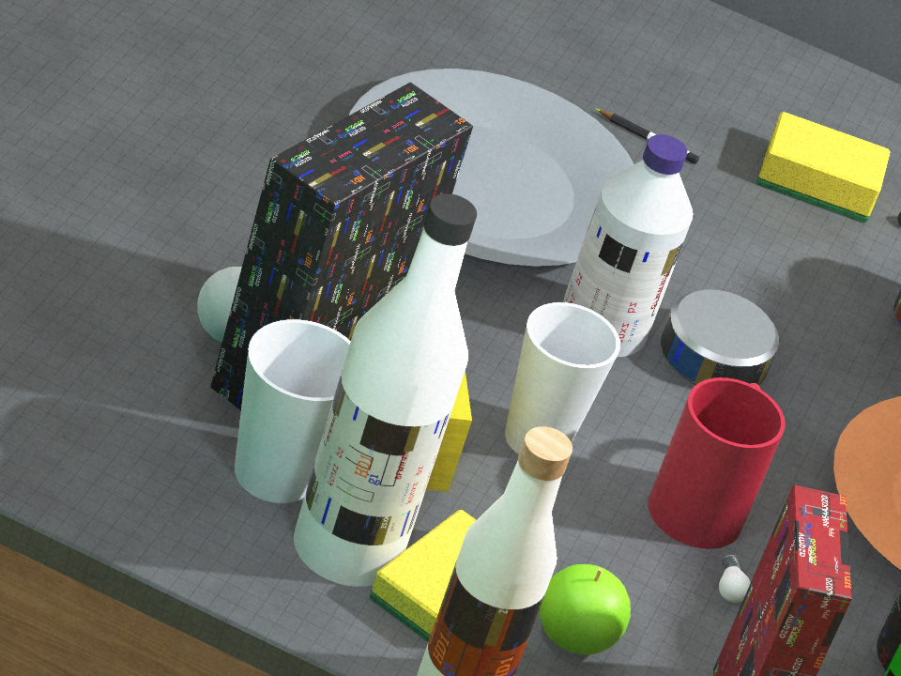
In this image, the depth of the bulb at (733, 580) is roughly 2.22 meters.
Between point (248, 217) and the bottle at (502, 569), the one lying at greater depth is point (248, 217).
In this image, the depth of the cup at (559, 370) is roughly 2.23 meters.
The camera sees point (247, 183) at a depth of 2.45 meters.
The camera is separated from point (508, 586) by 1.99 meters.
Seen from the camera, point (520, 422) lies at a depth of 2.28 meters.
